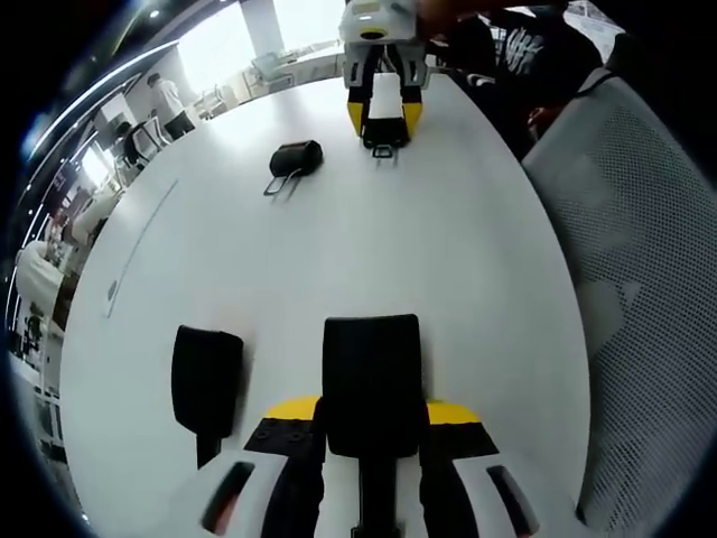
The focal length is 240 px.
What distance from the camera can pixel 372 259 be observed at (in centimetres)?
17.5

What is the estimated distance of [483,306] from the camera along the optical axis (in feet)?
0.489

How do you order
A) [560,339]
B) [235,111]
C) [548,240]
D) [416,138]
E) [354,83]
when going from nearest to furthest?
1. [560,339]
2. [548,240]
3. [354,83]
4. [416,138]
5. [235,111]

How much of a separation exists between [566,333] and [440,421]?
130 mm

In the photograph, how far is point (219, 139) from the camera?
365 mm

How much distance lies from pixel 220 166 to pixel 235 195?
0.125m

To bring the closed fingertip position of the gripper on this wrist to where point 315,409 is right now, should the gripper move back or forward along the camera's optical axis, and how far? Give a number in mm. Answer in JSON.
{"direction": "back", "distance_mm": 26}

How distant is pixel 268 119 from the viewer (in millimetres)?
358

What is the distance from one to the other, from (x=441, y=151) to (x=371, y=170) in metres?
0.089

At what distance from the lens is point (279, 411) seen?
0.283 feet

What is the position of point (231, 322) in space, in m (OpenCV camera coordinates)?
(-0.109, 0.029, 0.165)

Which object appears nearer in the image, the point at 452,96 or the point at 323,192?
the point at 323,192

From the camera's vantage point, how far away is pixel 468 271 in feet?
0.531

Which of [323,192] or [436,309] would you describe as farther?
[323,192]

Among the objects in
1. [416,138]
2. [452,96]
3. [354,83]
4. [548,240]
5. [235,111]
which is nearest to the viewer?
[548,240]

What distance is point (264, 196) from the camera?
22.8 centimetres

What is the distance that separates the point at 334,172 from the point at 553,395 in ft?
0.923

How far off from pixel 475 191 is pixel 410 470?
23.3 centimetres

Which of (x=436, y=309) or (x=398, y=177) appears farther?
(x=398, y=177)

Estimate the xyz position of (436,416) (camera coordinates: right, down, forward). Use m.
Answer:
(0.028, 0.054, 0.084)

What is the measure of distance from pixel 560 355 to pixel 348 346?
0.149 m

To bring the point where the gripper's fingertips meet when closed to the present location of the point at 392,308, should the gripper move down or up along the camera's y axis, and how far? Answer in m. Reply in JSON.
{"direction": "up", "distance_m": 0.043}

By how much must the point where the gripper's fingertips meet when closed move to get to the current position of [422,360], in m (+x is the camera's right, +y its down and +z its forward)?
(0.030, -0.013, 0.023)

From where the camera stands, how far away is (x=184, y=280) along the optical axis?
7.56 inches

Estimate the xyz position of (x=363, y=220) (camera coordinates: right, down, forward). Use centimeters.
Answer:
(-0.5, -5.5, 19.4)

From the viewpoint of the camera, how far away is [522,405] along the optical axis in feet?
0.378

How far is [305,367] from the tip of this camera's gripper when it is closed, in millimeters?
54
